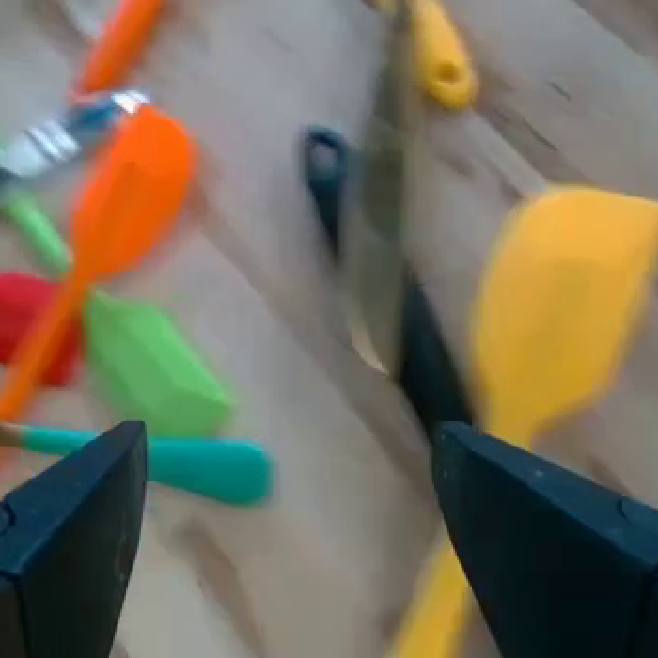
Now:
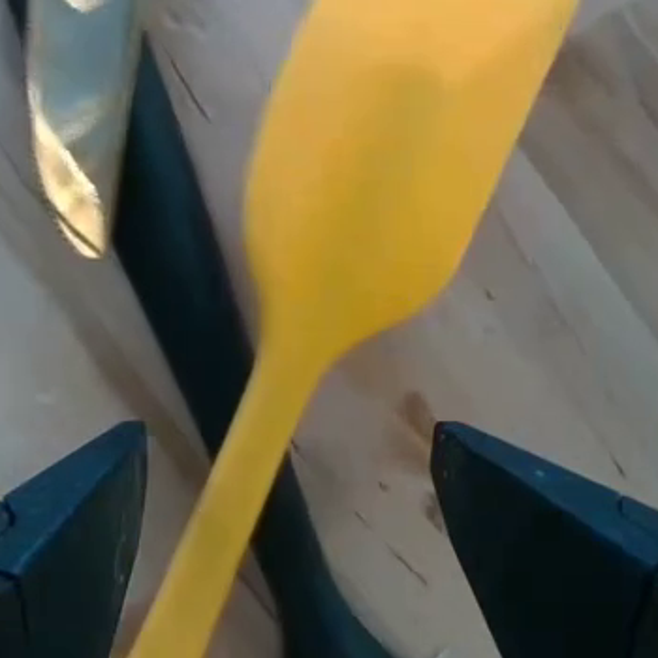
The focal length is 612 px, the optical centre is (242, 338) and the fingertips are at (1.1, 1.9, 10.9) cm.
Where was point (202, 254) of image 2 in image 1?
[446, 374]
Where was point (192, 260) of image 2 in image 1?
[440, 377]
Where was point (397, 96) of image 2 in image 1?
[563, 274]
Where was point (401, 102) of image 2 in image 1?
[566, 277]
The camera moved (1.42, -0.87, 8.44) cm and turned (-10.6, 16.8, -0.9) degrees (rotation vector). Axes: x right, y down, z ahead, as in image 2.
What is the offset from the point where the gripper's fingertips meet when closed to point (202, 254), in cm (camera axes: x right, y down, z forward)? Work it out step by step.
Match in image 1: (446, 374)
Lens distortion: small
Corrected for the turn = (446, 374) rotated by (10.6, -16.8, 0.9) degrees = (260, 262)
Disparity in x = 260 - 202 = 58 px
Pixels from centre = 260 - 242 = 18 px
Depth = (focal length · move right - pixels from centre · move ahead) / disparity = (612 · 1.42 - 18 · 8.44) / 58 = (869.04 - 151.92) / 58 = 717.12 / 58 = 12.4 cm
Right of the camera = (x - centre x) · depth / focal length = (202 - 242) · 12.4 / 612 = -0.8 cm
Down from the camera = (y - centre y) · depth / focal length = (254 - 338) · 12.4 / 612 = -1.7 cm
From the fingertips = (right, down, depth) - fingertips = (-0.8, -1.7, 12.4) - (1.1, 1.9, 10.9) = (-1.9, -3.6, 1.5) cm
Between the fingers? no
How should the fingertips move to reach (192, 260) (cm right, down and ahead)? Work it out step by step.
Match in image 1: (440, 377)
Lens distortion: small
Corrected for the turn = (440, 377) rotated by (10.6, -16.8, 0.9) degrees = (254, 265)
Disparity in x = 254 - 192 = 62 px
Pixels from centre = 254 - 242 = 12 px
Depth = (focal length · move right - pixels from centre · move ahead) / disparity = (612 · 1.42 - 12 · 8.44) / 62 = (869.04 - 101.28) / 62 = 767.76 / 62 = 12.4 cm
Right of the camera = (x - centre x) · depth / focal length = (192 - 242) · 12.4 / 612 = -1.0 cm
Down from the camera = (y - centre y) · depth / focal length = (260 - 338) · 12.4 / 612 = -1.6 cm
From the fingertips = (right, down, depth) - fingertips = (-1.0, -1.6, 12.4) - (1.1, 1.9, 10.9) = (-2.1, -3.5, 1.5) cm
Between the fingers? no
